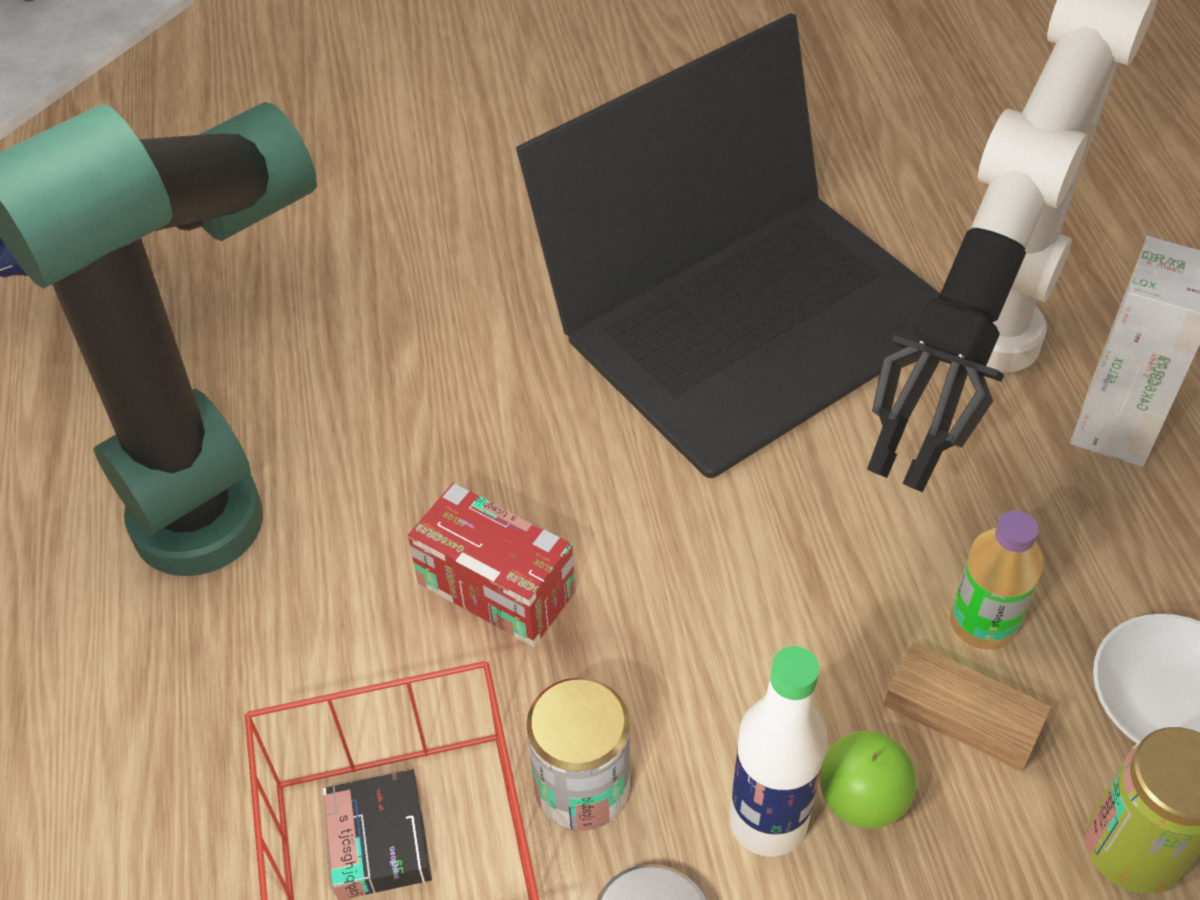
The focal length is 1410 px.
What's the end-to-end length of the block at pixel (967, 706)? Report lengths in cm. Just the number.
11.5

Estimate the block at pixel (967, 706)'s real width, not how big it looks in the image. Report lengths in cm. Just the number.
5.5

Between the jar at pixel (1150, 814) and the block at pixel (967, 706), what's the distance? Report lengths in cm. Just the number.
17.8

How far is the jar from where the picture was taken? Report lengths in cm. Just the number.
95.4

